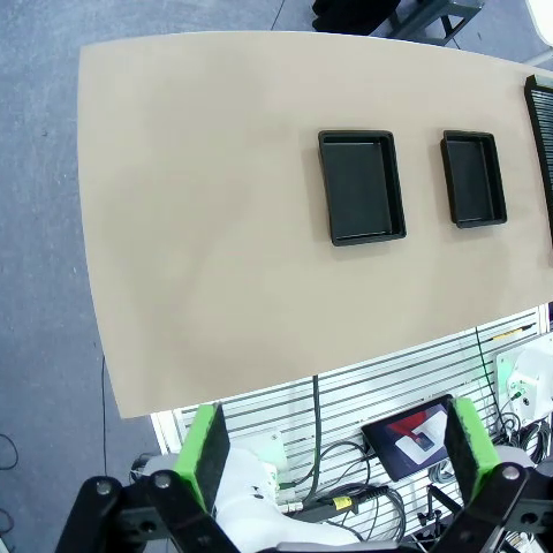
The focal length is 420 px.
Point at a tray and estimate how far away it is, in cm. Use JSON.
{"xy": [357, 158], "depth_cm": 69.5}
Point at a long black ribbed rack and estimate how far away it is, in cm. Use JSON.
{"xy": [547, 95], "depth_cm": 87.7}
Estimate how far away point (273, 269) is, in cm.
64.2
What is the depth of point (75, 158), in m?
1.208
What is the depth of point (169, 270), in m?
0.577
